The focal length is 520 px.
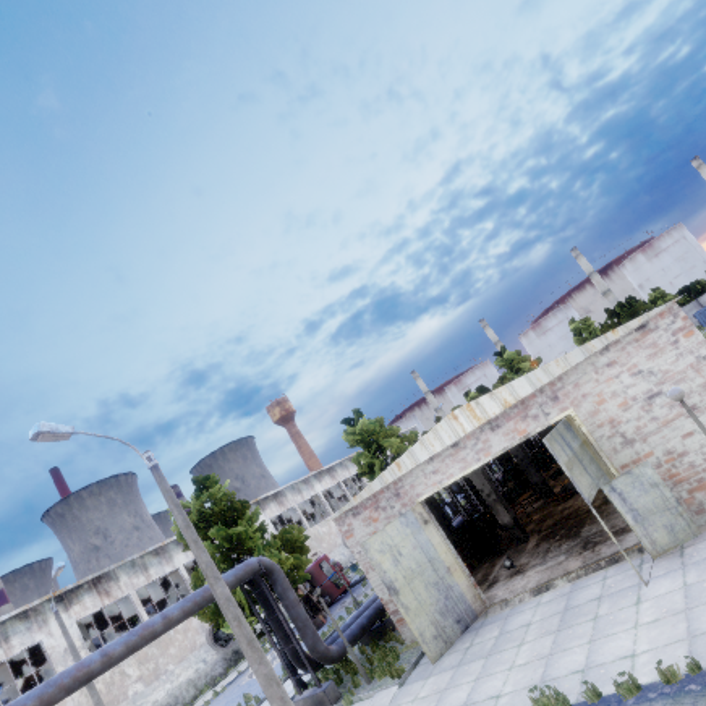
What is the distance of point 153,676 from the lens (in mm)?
30139

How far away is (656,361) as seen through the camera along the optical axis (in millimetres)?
13167

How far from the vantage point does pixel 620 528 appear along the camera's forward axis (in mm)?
15623

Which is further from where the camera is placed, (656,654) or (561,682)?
(561,682)

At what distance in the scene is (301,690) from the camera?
1766cm

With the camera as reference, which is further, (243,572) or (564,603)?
(243,572)

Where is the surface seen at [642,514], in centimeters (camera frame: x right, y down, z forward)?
(695, 396, 1229)

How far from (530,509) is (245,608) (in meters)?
15.5

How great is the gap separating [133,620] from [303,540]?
152ft

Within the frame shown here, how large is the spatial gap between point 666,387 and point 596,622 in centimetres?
596

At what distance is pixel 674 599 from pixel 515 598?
5794 mm

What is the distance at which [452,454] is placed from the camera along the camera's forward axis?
1599 centimetres

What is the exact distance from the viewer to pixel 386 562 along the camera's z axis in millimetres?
14851

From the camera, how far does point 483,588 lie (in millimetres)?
17948

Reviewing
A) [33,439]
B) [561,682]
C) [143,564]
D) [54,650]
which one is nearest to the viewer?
[561,682]

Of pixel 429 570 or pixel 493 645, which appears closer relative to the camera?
pixel 493 645

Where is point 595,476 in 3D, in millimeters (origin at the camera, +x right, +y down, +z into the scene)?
(6022, 3176, 12788)

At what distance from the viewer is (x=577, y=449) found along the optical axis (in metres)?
13.1

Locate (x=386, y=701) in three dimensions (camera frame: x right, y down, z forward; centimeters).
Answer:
(91, 970, 1349)

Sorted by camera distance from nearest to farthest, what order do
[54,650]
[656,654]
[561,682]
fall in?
[656,654] < [561,682] < [54,650]

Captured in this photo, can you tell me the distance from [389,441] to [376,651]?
1522cm

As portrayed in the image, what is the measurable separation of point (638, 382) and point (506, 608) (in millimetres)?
7642

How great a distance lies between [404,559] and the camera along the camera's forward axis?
1519cm
